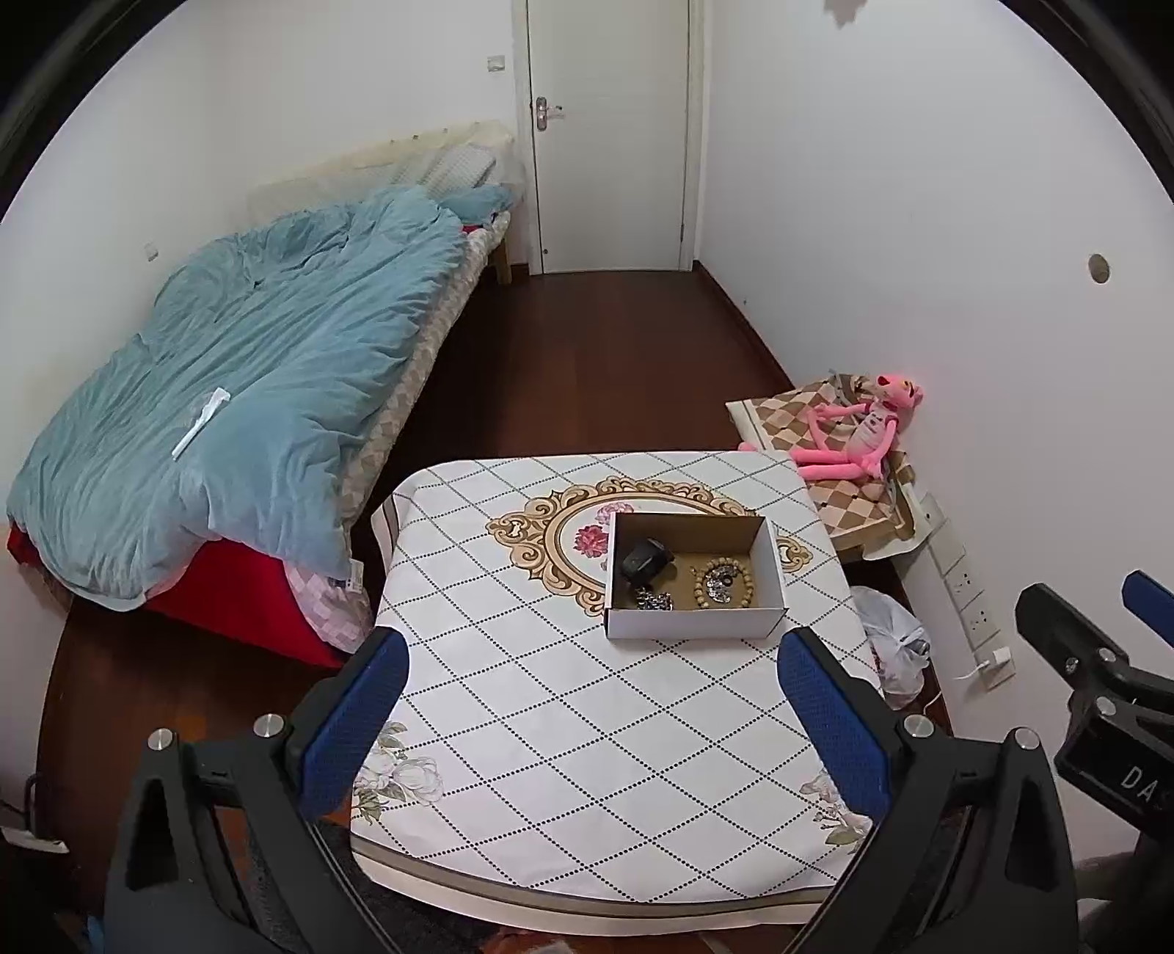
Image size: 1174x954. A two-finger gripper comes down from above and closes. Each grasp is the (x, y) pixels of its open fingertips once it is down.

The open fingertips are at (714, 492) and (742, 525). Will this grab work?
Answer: No

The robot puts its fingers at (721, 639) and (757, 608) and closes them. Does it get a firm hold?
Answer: No

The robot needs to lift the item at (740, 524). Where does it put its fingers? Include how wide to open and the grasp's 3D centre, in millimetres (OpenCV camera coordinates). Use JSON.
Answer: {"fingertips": [[723, 604], [757, 644]], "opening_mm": 55, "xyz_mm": [151, 125, 424]}

